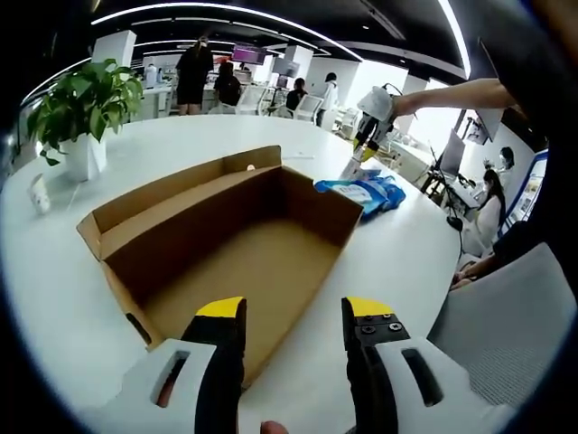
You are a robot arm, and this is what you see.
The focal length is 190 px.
the brown cardboard shoe box located at <244, 244> camera distance (centimetres) ... 27
the white round table located at <181, 136> z-depth (centimetres) ... 54
depth reading for the spot at pixel <181, 330> (centimetres) ... 15
distant one of the blue packs located at <366, 192>, the spot at pixel <339, 291> ... blue packs located at <366, 192>
closer to viewer the spot at pixel <296, 237> vs the spot at pixel <238, 146> ... spot at pixel <296, 237>
measured distance the brown cardboard shoe box located at <244, 244> to the blue packs located at <366, 192> (centimetres) ... 33
